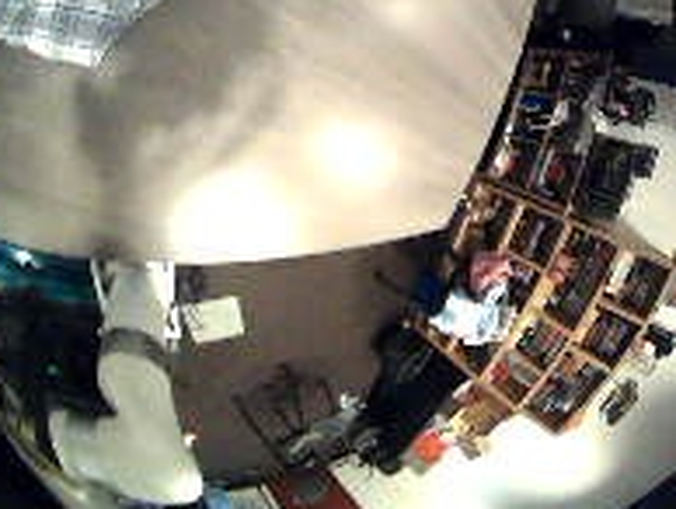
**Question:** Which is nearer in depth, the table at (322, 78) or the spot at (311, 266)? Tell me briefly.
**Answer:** Going with the table at (322, 78).

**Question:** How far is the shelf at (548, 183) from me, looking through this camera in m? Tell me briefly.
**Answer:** Depth: 1.46 m.

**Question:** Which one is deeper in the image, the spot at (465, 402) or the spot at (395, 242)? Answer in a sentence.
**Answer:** The spot at (465, 402) is the farther one.

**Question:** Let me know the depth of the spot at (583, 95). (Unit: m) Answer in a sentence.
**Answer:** That's 1.12 m.

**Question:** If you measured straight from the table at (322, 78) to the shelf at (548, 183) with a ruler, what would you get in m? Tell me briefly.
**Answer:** Around 1.97 m.

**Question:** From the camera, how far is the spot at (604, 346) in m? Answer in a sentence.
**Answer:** It's roughly 1.19 m from the lens.

